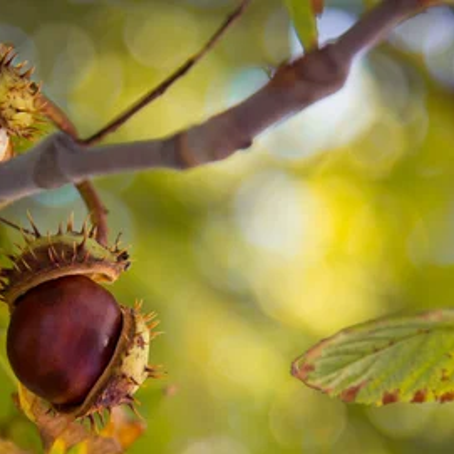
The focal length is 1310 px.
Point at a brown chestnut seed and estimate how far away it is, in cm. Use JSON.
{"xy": [62, 337], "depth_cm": 37.3}
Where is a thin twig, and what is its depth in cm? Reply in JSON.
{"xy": [81, 185], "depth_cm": 38.6}
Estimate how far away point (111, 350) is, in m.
0.383
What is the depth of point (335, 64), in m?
0.281
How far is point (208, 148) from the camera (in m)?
0.287
